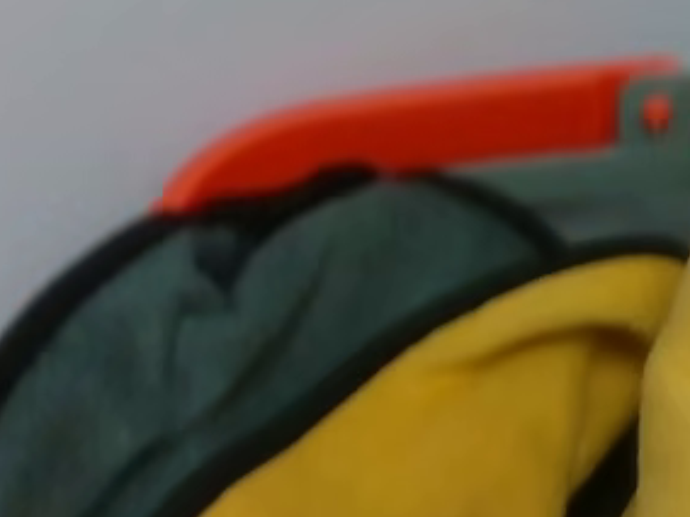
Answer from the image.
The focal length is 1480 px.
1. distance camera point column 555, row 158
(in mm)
467 millimeters
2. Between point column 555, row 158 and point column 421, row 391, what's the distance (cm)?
9.8 centimeters
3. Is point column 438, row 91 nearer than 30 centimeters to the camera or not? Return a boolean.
false
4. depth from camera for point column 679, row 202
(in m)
0.468 meters
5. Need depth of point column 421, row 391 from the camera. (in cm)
41.4 centimeters
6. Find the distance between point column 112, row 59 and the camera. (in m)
0.505 meters
